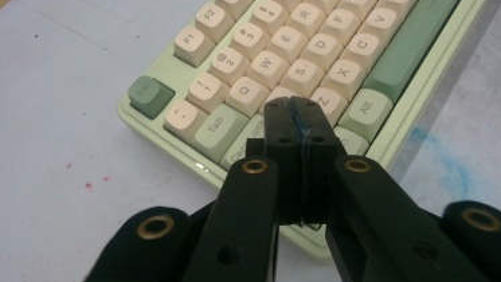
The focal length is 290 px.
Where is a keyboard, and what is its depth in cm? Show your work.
Pixel: (344, 43)
Opposite edges: (132, 83), (437, 83)
Span in pixels = 437 - 132 = 305 px
Real span ≈ 15.6 cm
Distance from the camera = focal length * real span / span in pixels = 290 * 15.6 / 305 = 14.8 cm
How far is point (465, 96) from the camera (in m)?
0.157
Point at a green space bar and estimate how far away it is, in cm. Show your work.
Pixel: (387, 79)
Opposite edges: (403, 26), (432, 43)
Span in pixels = sqrt((432 - 403)^2 + (43 - 26)^2) = 34 px
Real span ≈ 1.7 cm
Distance from the camera = focal length * real span / span in pixels = 290 * 1.7 / 34 = 14.5 cm
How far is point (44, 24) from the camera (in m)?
0.259
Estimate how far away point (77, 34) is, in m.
0.245
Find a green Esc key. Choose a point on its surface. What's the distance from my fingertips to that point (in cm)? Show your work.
Where the fingertips would meet: pixel (287, 128), depth ≈ 10.8 cm
Green Esc key: pixel (149, 96), depth ≈ 15.2 cm
Forward = object depth - fingertip depth = 15.2 - 10.8 = 4.4 cm
Right of the fingertips ≈ -7.0 cm
Down from the fingertips ≈ -1.9 cm
Straight-line distance = sqrt(forward^2 + right^2 + down^2) = sqrt(4.4^2 + (-7.0)^2 + (-1.9)^2) = 8.5 cm
